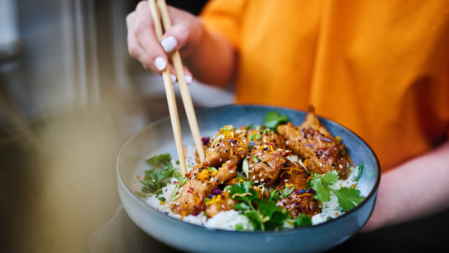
Could you estimate how far the green herb garnish at column 341, row 194 is from the camera? In centimeters, please. -> 31.8 centimetres
